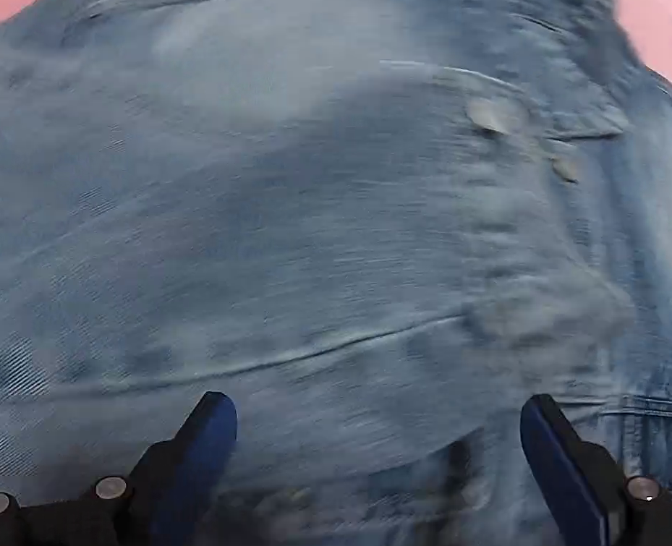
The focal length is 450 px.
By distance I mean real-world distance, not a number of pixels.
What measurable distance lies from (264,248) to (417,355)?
76 mm

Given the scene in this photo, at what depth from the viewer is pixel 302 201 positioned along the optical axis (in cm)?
19.4

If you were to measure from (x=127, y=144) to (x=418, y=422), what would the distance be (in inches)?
7.21

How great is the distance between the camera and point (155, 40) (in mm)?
221

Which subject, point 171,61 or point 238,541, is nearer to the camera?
point 238,541

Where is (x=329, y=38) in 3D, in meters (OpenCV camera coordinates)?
(-0.007, -0.136, 0.234)

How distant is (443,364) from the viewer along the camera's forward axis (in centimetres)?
17.4

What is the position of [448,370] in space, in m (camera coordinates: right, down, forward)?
(0.045, 0.040, 0.173)

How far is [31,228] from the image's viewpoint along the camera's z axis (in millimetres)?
175

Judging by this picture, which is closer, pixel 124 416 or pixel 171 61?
pixel 124 416

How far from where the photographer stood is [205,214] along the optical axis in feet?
0.609

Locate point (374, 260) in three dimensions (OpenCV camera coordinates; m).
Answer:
(0.016, -0.005, 0.186)

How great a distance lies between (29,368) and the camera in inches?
5.99

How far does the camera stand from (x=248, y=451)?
156 millimetres

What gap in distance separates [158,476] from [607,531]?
0.095m

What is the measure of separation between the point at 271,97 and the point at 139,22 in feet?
0.376

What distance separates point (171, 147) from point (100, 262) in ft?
0.208

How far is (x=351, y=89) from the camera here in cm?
21.7

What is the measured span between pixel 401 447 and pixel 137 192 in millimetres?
157

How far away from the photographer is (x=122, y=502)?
0.247ft
